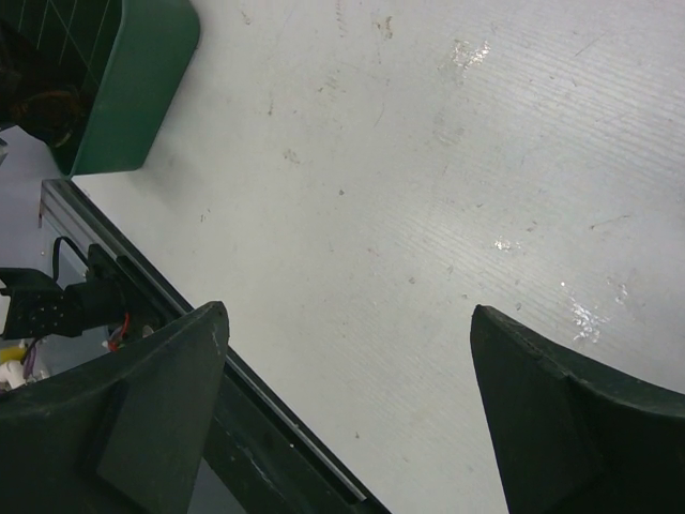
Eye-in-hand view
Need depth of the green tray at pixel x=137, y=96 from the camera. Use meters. 0.479 meters.
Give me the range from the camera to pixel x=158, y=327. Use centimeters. 58.9 centimeters.
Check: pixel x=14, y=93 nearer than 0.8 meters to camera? Yes.
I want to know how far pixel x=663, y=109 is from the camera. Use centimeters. 23.7 centimeters.
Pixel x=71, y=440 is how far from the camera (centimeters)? 6.8 centimeters.
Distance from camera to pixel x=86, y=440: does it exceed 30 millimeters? Yes.
